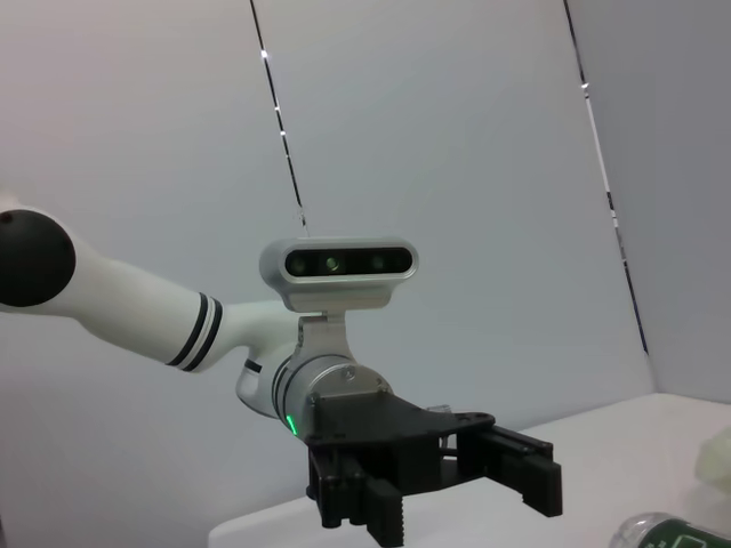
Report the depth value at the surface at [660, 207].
about 82.4 centimetres
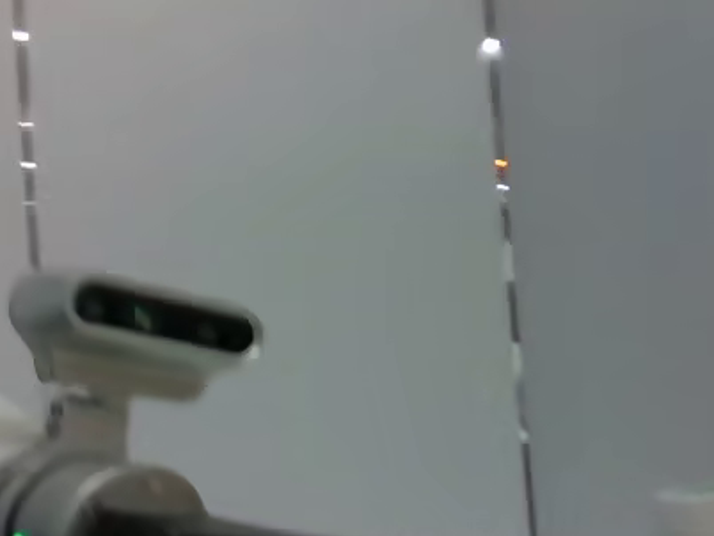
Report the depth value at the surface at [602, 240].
about 84.4 centimetres
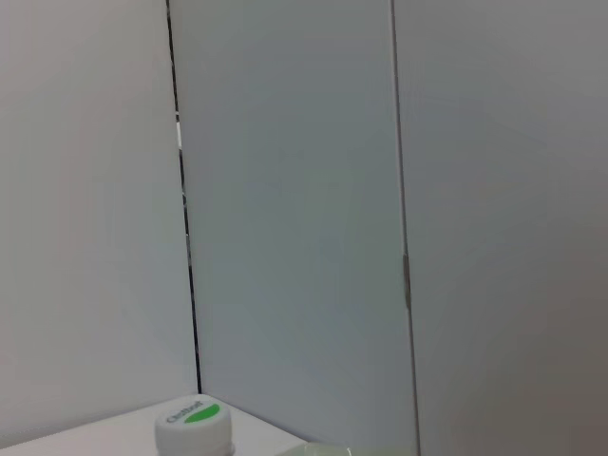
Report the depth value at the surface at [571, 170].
about 38.2 centimetres
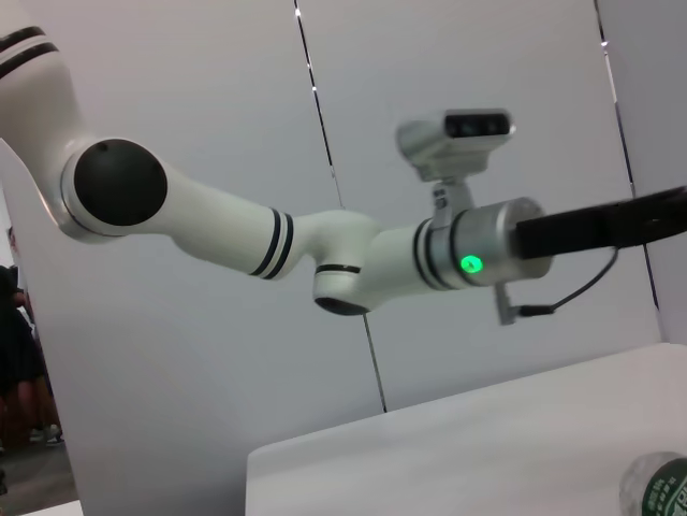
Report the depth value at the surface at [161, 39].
about 82.8 centimetres
